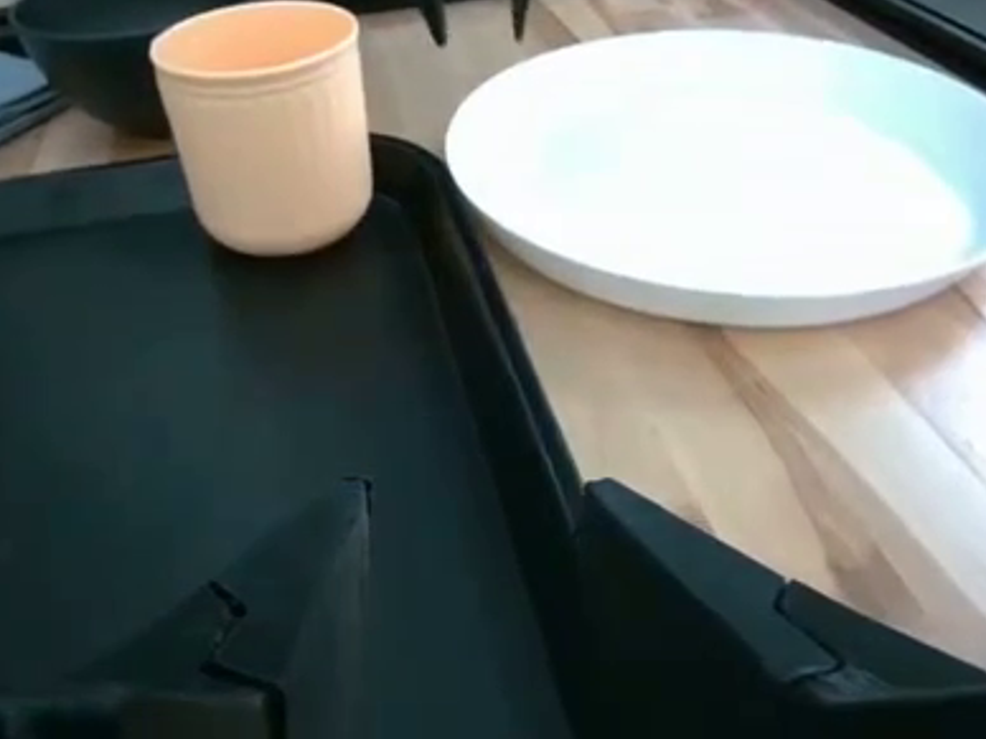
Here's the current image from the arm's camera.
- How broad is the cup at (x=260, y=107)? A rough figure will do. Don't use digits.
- eight centimetres
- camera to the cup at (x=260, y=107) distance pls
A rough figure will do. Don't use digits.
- thirty-two centimetres
